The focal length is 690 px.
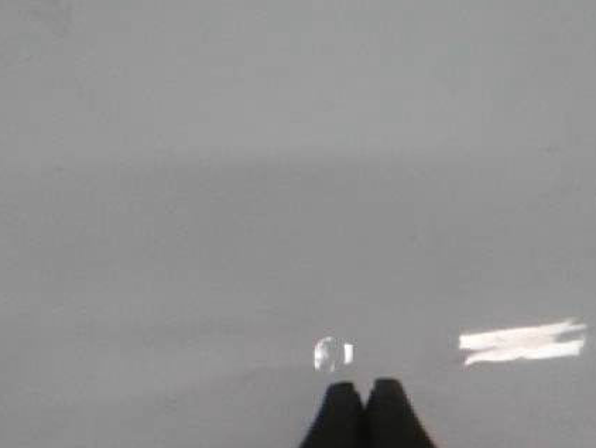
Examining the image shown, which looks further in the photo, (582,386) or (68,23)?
(68,23)

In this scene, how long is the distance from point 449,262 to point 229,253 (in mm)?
48

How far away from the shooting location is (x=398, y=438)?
0.090m

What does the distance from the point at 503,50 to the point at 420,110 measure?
22 millimetres

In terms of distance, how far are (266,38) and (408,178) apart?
0.143 ft

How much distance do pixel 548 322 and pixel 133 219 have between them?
9.2cm

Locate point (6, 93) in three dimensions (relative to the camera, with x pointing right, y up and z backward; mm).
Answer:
(-64, 29, -163)

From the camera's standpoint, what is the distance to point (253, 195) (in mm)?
152

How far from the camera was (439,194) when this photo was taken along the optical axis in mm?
145

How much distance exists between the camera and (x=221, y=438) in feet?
0.497

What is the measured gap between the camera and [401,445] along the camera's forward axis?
8.8cm

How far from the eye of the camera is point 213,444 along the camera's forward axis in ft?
0.498

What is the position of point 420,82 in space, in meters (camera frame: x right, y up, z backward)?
(0.026, 0.030, -0.147)

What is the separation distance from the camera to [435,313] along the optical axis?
145mm

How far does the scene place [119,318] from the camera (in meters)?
0.156

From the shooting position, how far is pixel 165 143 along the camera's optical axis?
0.156m

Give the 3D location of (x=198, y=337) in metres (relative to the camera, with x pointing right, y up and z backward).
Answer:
(-0.022, -0.025, -0.153)

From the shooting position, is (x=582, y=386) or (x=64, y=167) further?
(x=64, y=167)

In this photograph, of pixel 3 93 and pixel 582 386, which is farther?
pixel 3 93

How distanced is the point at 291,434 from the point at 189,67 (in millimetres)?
83

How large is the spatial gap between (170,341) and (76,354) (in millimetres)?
21
